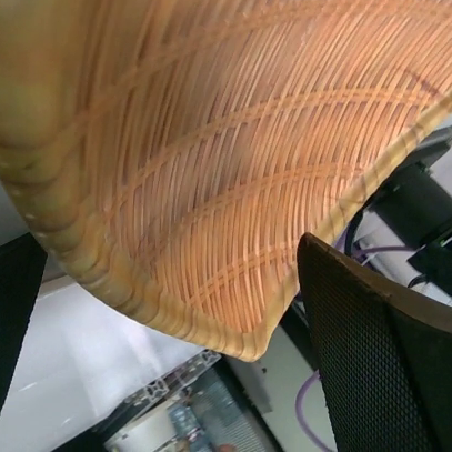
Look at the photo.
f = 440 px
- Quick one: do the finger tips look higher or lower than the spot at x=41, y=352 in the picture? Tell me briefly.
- The finger tips are higher in the picture.
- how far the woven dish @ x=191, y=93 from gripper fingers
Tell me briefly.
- The woven dish @ x=191, y=93 sits 53 mm from the gripper's fingertips.
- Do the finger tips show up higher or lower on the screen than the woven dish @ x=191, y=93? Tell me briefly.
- The finger tips are lower in the camera image.
